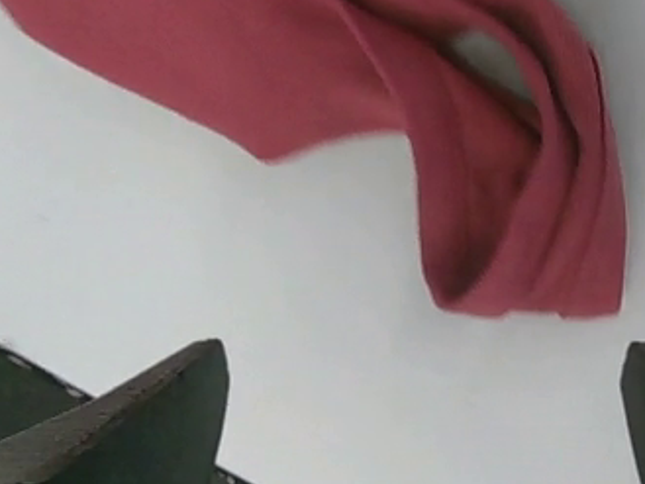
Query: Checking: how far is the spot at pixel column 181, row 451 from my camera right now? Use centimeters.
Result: 12.6
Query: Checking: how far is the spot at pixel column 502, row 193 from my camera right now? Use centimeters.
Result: 25.2
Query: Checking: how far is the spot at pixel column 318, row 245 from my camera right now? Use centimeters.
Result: 29.5
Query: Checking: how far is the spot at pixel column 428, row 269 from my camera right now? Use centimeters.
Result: 26.4
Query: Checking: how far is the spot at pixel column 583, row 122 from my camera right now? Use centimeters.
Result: 23.1
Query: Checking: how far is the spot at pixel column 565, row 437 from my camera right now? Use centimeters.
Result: 27.9
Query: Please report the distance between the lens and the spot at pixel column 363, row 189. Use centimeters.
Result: 28.4
